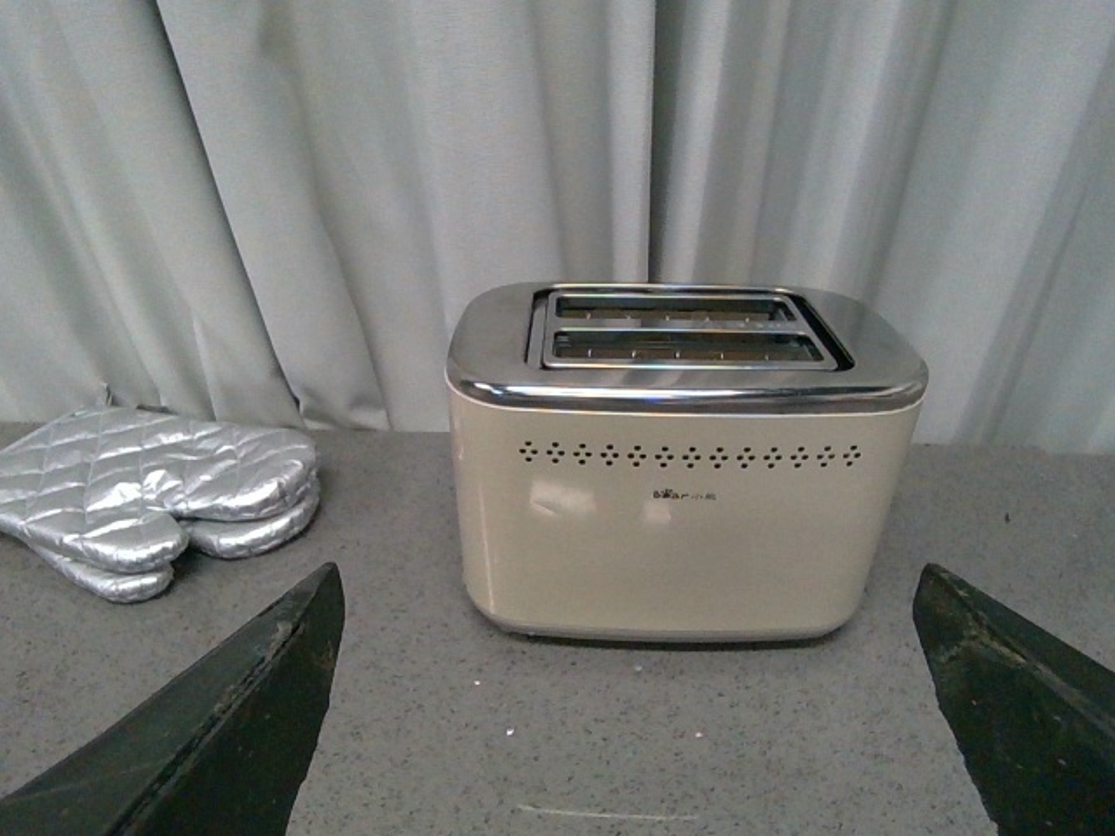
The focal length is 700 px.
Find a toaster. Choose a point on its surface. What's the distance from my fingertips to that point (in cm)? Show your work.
Where the fingertips would meet: pixel (612, 582), depth ~ 10.0 cm
Toaster: pixel (680, 505), depth ~ 36.2 cm
Forward = object depth - fingertip depth = 36.2 - 10.0 = 26.2 cm
Right of the fingertips ~ 5.6 cm
Down from the fingertips ~ 1.9 cm
Straight-line distance = sqrt(forward**2 + right**2 + down**2) = sqrt(26.2**2 + 5.6**2 + 1.9**2) = 26.9 cm
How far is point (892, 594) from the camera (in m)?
0.469
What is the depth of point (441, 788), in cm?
34.7
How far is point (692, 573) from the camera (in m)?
0.386
